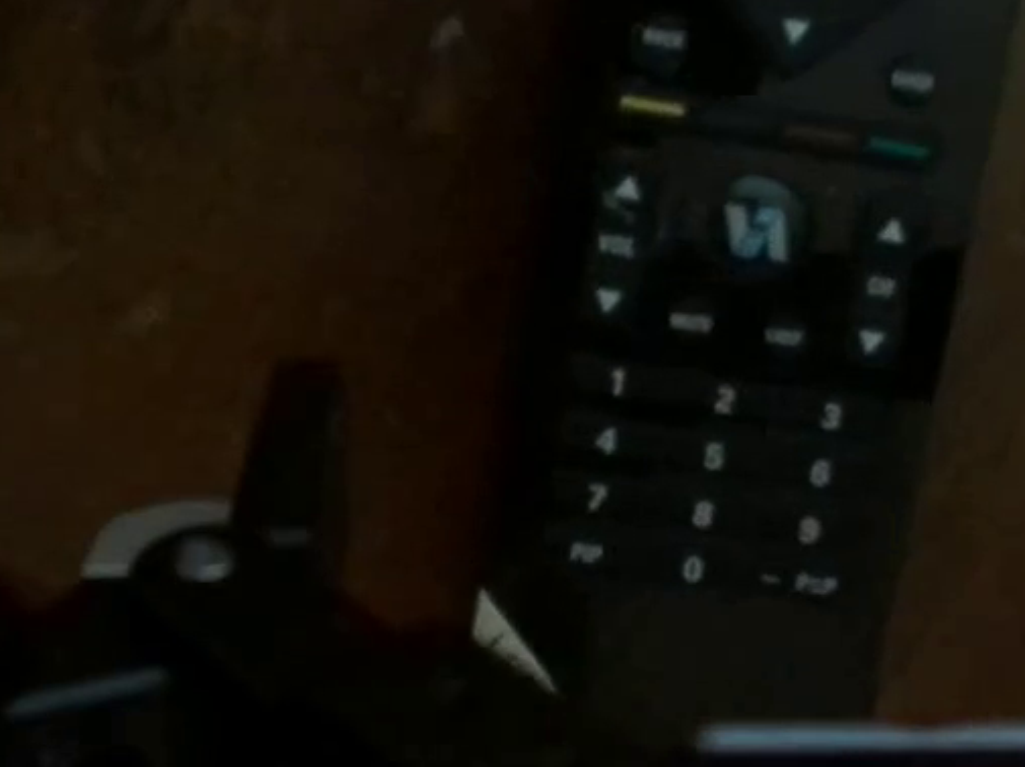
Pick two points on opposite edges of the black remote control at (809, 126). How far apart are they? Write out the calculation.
True size ≈ 5.1 cm
Endpoints: (583, 83), (984, 161)
Size in the image = sqrt((984 - 583)^2 + (161 - 83)^2) = 409 px
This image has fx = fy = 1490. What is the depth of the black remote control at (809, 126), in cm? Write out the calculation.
Depth = focal length * true size / size in the image = 1490 * 5.1 / 409 = 18.6 cm
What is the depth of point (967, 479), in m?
0.220
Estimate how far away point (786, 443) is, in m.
0.187
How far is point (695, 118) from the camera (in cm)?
18.3
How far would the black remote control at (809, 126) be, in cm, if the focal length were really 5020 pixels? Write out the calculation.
Depth = focal length * true size / size in the image = 5020 * 5.1 / 409 = 62.6 cm
